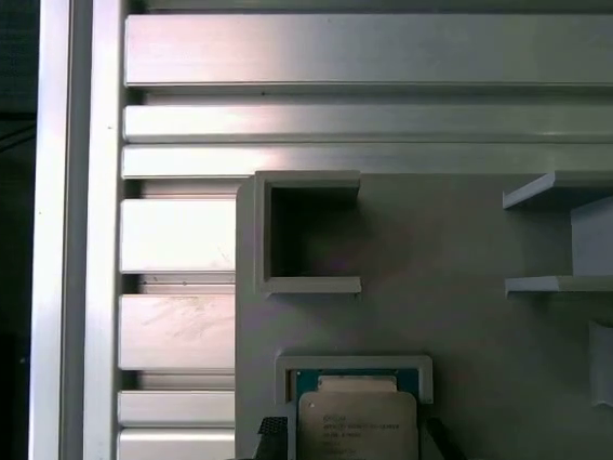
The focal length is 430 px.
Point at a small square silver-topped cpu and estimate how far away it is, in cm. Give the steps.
Position in the image: (357, 451)
Endpoints: (297, 443), (417, 447)
Span in pixels = √((417 - 297)² + (447 - 443)²) = 120 px
Actual span ≈ 4.3 cm
Distance from the camera = focal length · actual span / span in pixels = 430 · 4.3 / 120 = 15.4 cm
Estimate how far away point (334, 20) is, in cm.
18.2
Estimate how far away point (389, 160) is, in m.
0.180
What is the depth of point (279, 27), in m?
0.182
